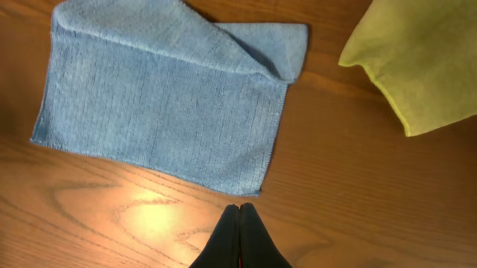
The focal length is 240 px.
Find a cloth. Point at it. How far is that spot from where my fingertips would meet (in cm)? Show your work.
Where the fingertips would meet: at (235, 221), depth ≈ 9.5 cm
Cloth: at (168, 82), depth ≈ 31.0 cm
Forward = object depth − fingertip depth = 31.0 − 9.5 = 21.5 cm
Right of the fingertips ≈ -8.7 cm
Down from the fingertips ≈ -10.0 cm
Total distance = √(forward² + right² + down²) = √(21.5² + (-8.7)² + (-10.0)²) = 25.3 cm
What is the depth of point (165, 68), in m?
0.310
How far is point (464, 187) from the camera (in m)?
0.286
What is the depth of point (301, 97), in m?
0.298
